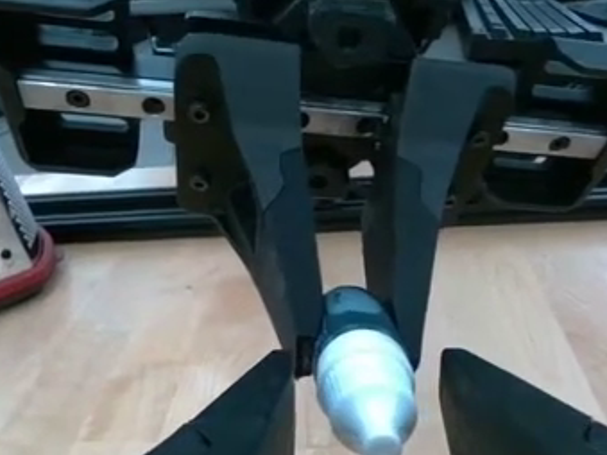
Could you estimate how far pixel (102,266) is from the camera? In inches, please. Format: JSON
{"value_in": 19}
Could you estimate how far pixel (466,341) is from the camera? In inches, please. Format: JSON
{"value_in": 14}
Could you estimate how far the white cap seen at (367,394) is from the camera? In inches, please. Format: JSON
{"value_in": 4}
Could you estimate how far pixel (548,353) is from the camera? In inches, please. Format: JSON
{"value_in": 13}
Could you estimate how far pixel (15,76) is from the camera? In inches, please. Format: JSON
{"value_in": 6}
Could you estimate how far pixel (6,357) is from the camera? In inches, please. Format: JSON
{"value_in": 15}
